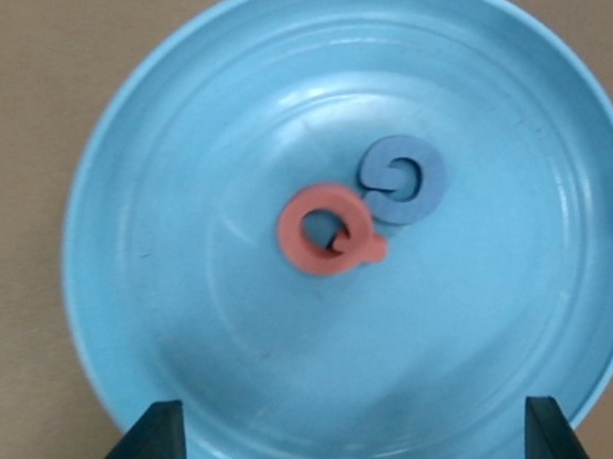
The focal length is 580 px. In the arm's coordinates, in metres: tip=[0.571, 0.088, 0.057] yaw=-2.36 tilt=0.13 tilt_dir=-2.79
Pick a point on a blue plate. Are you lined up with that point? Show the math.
Blue plate: at (196, 137)
Where the gripper would land: (345, 331)
Offset right in the image ≈ -0.049 m
Offset up in the image ≈ 0.074 m
Image right, in the arm's axes = (cos(yaw), sin(yaw)) = (cos(-2.36), sin(-2.36)) = (-0.710, -0.704)
Image up, in the arm's axes = (-sin(yaw), cos(yaw)) = (0.704, -0.710)
Move = offset right × image right + offset up × image up = -0.049 × (-0.710, -0.704) + 0.074 × (0.704, -0.710) = (0.087, -0.018) m
New position = tip + move = (0.571, 0.088) + (0.087, -0.018) = (0.658, 0.070) m
Length of the move = √(0.087² + (-0.018)²) = 0.089 m
Lined up (within 0.02 m)? 0.089 ≥ 0.02, so no
